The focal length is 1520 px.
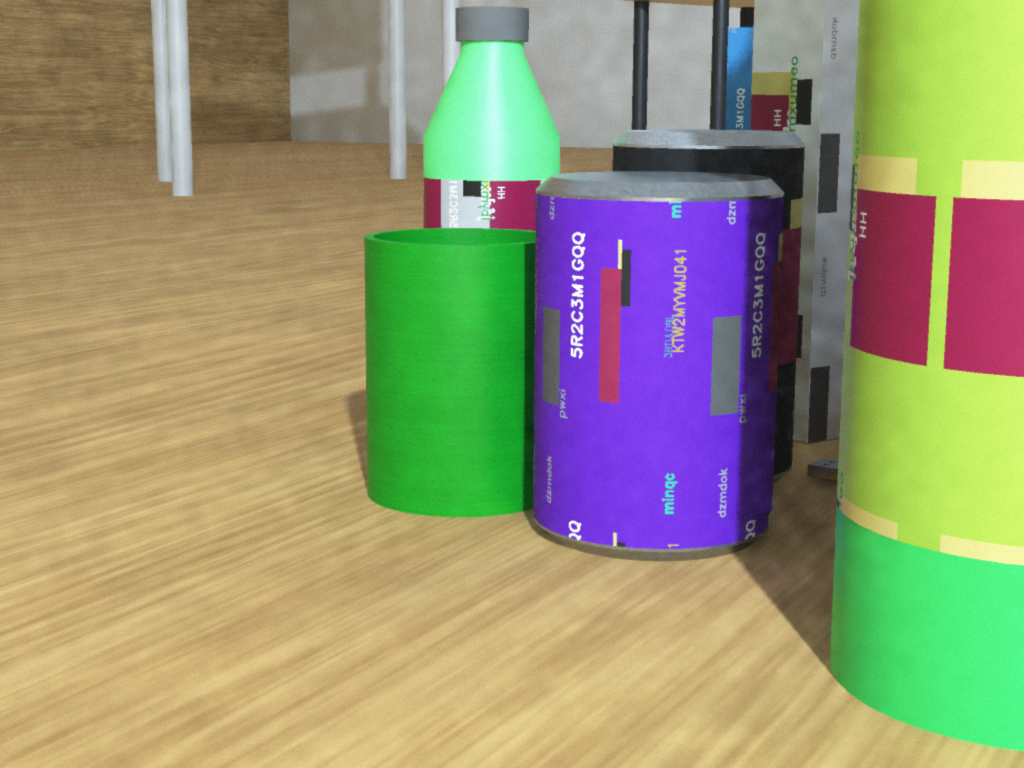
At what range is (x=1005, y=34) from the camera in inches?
11.57

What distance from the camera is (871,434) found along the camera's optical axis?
1.085ft

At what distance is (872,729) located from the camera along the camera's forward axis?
12.84 inches

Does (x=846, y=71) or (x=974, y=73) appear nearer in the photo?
(x=974, y=73)

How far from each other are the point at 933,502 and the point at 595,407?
13.7 cm

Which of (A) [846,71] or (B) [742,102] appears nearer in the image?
(A) [846,71]

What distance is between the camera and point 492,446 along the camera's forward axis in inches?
19.17

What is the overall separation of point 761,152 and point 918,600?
214 millimetres

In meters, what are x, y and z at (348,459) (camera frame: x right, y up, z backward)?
(-0.061, -0.028, -0.567)

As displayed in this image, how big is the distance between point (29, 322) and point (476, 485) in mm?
507

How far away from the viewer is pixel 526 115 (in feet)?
1.99

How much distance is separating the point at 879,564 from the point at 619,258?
0.13m

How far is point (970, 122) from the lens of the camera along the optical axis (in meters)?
0.30

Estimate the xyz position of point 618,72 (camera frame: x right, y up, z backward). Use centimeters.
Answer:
(29.1, 85.2, -415.2)

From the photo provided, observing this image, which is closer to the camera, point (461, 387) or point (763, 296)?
point (763, 296)

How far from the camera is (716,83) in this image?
2.905 feet

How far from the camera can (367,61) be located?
4.54 meters

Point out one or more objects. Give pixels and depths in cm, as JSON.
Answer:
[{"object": "can", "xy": [656, 361], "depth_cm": 42.9}]
